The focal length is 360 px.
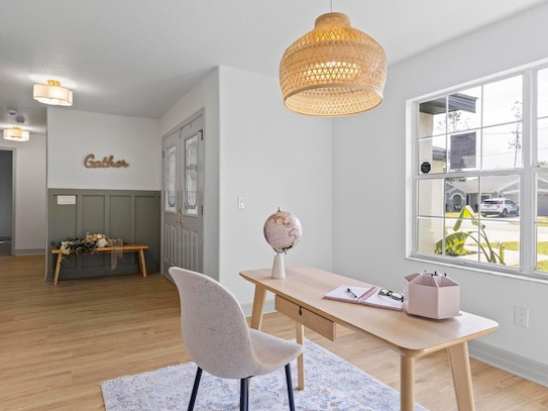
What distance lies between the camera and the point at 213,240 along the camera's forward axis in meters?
3.61

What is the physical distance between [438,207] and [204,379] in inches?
90.6

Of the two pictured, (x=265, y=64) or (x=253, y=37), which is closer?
(x=253, y=37)

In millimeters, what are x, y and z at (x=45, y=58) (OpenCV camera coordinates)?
(-2102, -1360, 3319)

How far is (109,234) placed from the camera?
5.53 meters

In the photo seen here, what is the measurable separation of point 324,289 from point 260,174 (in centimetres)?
210

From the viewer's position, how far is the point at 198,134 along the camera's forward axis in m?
4.01

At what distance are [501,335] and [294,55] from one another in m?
2.38

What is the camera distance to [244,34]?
282 cm

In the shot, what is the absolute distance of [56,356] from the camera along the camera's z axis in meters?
2.63

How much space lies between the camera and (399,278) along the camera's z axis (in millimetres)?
3275

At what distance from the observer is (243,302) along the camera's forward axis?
356 cm

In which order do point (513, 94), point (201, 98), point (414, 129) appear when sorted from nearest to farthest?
point (513, 94) < point (414, 129) < point (201, 98)

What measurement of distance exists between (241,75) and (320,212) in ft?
5.56

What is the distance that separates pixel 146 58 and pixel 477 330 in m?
3.32

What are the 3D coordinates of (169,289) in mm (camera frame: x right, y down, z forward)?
(-1358, 1084, 4644)

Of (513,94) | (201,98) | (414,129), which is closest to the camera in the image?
(513,94)

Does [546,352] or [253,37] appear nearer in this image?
[546,352]

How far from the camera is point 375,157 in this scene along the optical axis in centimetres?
350

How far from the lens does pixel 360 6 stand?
2378mm

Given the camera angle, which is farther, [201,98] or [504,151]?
[201,98]

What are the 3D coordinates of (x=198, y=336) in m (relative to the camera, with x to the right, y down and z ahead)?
(-0.30, 0.53, 1.44)

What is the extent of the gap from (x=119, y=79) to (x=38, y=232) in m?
4.87
